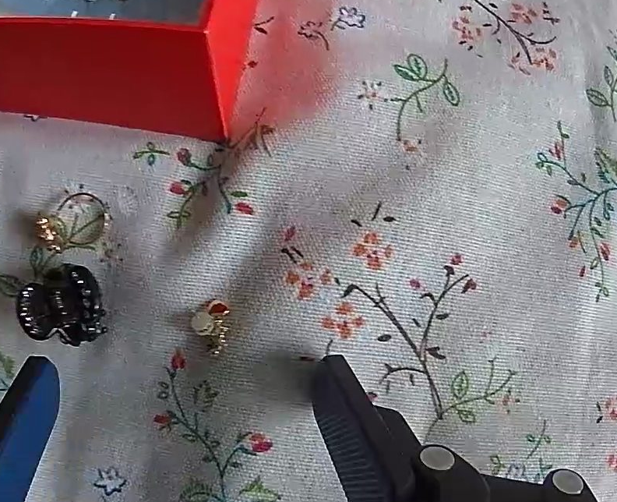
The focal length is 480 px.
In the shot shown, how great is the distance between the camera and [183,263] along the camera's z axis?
0.13m

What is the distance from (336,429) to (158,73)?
0.09 meters

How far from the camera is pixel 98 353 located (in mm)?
129

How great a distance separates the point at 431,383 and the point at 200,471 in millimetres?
69

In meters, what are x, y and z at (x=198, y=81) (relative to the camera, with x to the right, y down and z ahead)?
(-0.025, -0.040, 0.106)

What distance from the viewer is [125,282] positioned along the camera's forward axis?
0.429ft

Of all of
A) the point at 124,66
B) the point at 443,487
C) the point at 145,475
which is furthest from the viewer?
the point at 145,475

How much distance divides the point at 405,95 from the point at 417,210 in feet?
0.12

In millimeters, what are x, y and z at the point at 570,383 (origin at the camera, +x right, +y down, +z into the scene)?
(86, 41, 133)

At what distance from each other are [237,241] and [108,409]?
0.206 feet

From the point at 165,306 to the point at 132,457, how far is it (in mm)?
47

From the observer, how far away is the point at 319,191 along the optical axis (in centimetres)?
13.5

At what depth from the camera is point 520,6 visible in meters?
0.15

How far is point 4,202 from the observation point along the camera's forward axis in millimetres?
129

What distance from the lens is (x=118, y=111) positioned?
12.6 centimetres

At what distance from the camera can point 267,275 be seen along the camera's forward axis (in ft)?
0.43

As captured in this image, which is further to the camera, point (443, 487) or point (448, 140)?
point (448, 140)

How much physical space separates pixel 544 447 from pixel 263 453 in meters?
0.09

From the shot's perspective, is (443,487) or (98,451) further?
(98,451)

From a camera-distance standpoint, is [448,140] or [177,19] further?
[448,140]

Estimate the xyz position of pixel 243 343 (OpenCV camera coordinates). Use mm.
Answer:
(-17, 25, 128)

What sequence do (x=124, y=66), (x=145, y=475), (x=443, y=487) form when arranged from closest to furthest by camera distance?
(x=443, y=487), (x=124, y=66), (x=145, y=475)

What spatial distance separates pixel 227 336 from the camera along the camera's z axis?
12.9 centimetres
